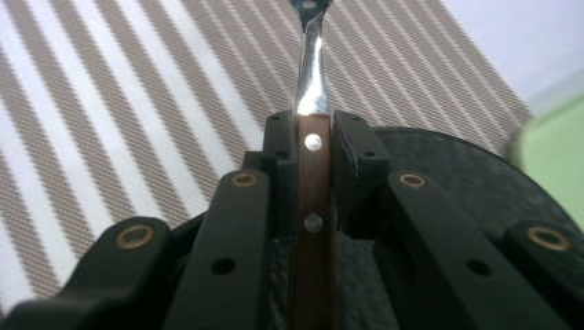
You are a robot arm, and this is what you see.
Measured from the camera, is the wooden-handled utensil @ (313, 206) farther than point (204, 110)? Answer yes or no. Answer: No.
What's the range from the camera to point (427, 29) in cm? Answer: 19.3 cm.
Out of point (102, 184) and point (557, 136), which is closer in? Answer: Point (102, 184).
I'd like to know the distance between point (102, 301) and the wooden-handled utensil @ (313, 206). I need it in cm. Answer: 6.2 cm.
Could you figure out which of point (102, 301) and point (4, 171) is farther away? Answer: Point (4, 171).
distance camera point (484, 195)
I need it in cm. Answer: 15.4 cm.
